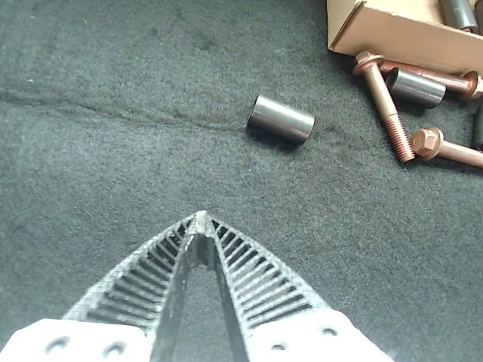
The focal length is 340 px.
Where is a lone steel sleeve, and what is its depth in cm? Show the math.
Location: (281, 118)
Opposite edges: (253, 110), (310, 132)
Size in the image = √((310 − 253)² + (132 − 110)²) = 61 px
Actual size ≈ 3.3 cm
Distance from the camera = focal length × actual size ÷ size in the image = 340 × 3.3 ÷ 61 = 18.4 cm
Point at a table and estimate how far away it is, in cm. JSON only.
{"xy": [90, 91], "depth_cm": 17.8}
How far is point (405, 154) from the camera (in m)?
0.200
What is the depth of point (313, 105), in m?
0.206
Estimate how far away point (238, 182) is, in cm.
17.7
